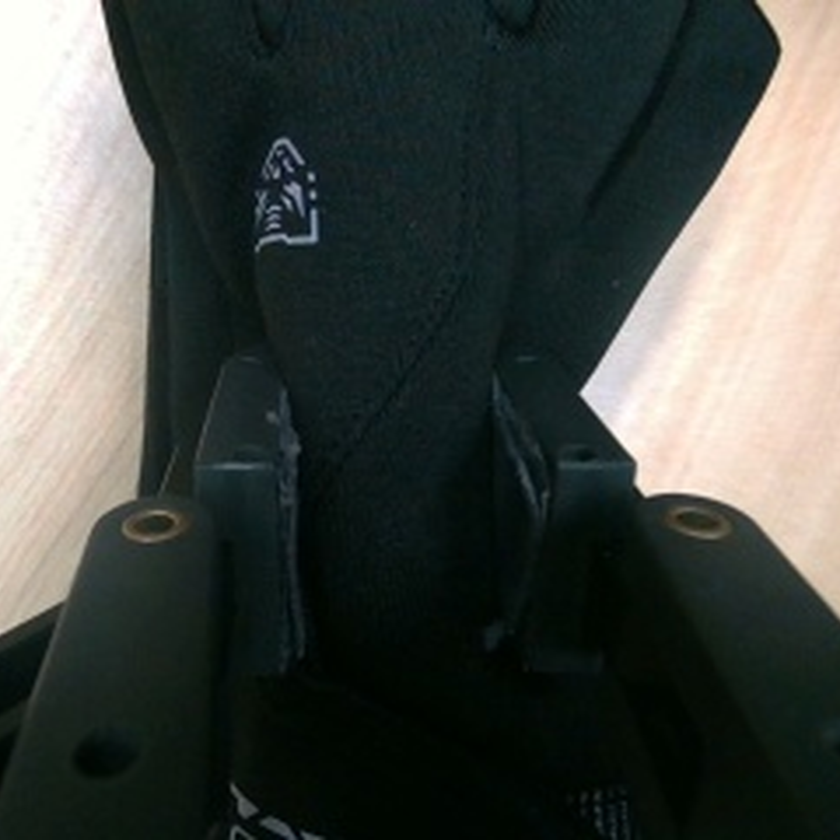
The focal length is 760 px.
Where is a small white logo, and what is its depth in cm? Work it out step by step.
Pixel: (288, 183)
Edges: (287, 138), (287, 243)
Apparent span = 243 − 138 = 105 px
Physical span ≈ 1.2 cm
Distance = focal length × physical span ÷ apparent span = 760 × 1.2 ÷ 105 = 8.7 cm
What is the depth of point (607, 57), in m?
0.090
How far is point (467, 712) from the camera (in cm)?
9.2
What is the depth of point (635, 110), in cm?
9.3
